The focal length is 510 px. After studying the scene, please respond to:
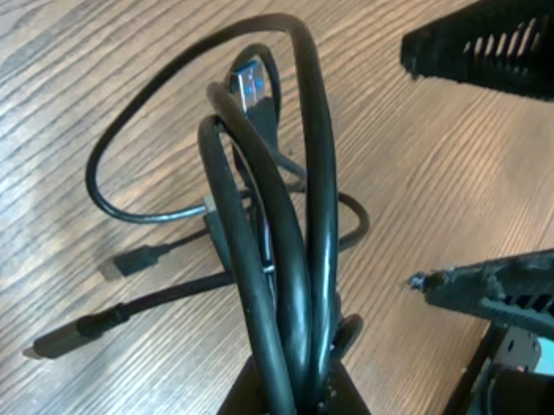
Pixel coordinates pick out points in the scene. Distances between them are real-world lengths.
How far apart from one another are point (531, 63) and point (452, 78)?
0.103 ft

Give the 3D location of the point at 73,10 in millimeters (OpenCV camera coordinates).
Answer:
(-132, -128, 338)

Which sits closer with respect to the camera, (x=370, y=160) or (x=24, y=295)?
(x=24, y=295)

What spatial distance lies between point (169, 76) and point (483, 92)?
415mm

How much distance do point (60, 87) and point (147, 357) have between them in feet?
0.597

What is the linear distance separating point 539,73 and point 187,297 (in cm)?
26.2

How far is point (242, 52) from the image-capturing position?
391mm

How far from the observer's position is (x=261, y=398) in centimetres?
7.6

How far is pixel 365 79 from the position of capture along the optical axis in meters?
0.493

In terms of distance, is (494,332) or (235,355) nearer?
(235,355)

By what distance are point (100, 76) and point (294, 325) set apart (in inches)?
12.40

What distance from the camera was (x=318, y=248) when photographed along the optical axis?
77 millimetres

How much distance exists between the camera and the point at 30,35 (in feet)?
1.056

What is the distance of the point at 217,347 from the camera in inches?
14.71

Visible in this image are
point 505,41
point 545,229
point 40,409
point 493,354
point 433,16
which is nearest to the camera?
point 505,41

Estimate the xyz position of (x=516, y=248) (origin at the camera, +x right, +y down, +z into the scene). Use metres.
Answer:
(0.298, 0.051, 0.621)

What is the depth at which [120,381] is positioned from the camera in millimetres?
332

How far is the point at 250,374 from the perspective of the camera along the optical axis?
8.2cm

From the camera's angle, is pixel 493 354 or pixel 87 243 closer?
pixel 87 243

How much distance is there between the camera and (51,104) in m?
0.325

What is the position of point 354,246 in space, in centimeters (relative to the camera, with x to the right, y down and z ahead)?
(7.0, 3.5, 46.1)

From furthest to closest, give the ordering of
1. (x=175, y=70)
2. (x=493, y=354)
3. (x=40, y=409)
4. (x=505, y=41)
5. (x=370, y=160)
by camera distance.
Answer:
(x=493, y=354) → (x=370, y=160) → (x=175, y=70) → (x=40, y=409) → (x=505, y=41)
